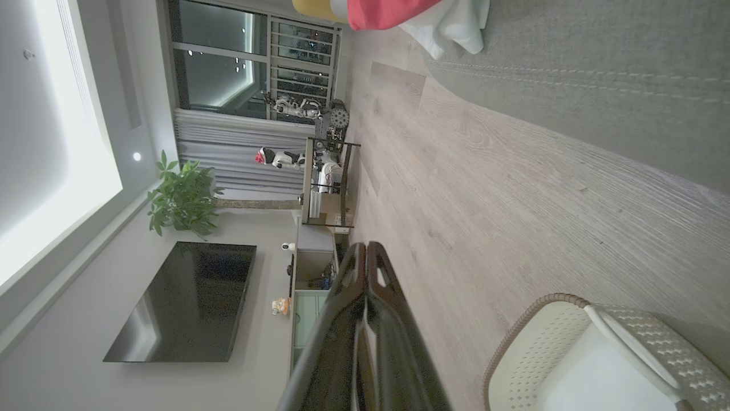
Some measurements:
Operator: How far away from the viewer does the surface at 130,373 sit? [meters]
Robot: Roughly 1.77 m from the viewpoint.
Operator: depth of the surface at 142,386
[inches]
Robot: Its depth is about 68 in.
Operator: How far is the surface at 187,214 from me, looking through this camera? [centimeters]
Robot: Approximately 331 cm.
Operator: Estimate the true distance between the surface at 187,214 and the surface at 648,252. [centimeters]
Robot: Roughly 382 cm in a straight line.
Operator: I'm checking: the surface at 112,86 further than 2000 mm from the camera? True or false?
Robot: True
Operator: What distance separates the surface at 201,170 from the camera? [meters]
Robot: Maybe 3.75 m.
